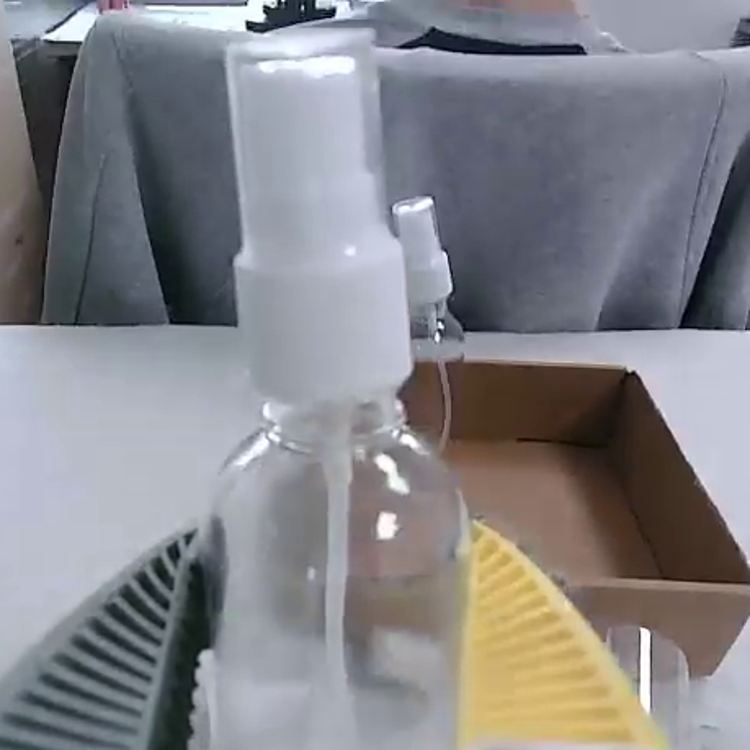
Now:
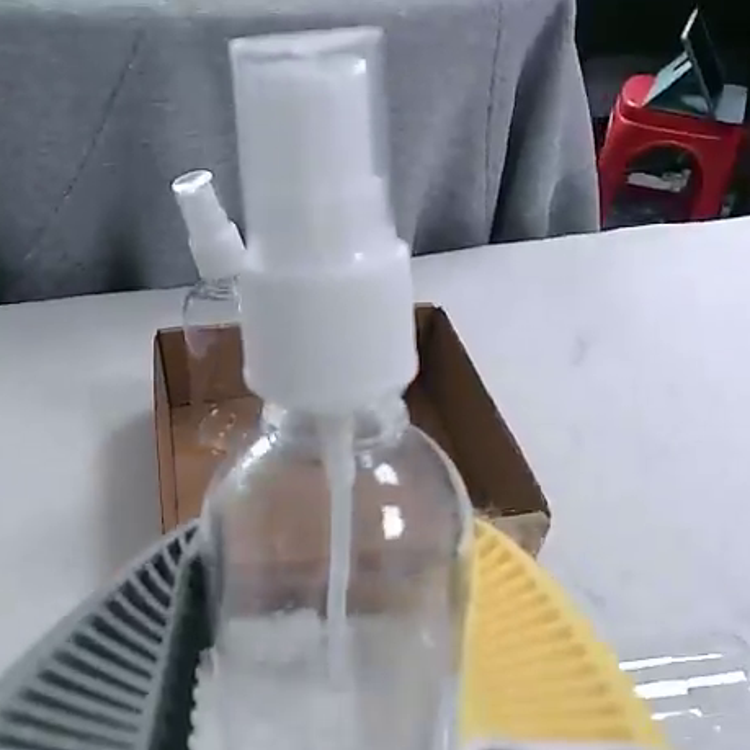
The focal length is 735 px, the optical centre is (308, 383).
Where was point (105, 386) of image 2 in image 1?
hidden
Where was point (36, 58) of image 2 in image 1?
hidden
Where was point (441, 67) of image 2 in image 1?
[655, 143]
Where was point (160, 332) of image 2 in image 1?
hidden
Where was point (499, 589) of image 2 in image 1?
on the gripper
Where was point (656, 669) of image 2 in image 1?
out of view
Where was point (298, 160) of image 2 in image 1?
moved
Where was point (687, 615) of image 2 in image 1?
out of view
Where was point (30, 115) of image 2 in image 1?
hidden
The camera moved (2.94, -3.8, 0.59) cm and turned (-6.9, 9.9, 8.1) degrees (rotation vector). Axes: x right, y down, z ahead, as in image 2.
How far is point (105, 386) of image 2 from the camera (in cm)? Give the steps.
Match in image 1: hidden, so can't triangulate
Depth by eye ≈ 48.9 cm
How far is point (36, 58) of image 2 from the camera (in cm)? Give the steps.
Match in image 1: hidden, so can't triangulate
Depth by eye ≈ 47.9 cm
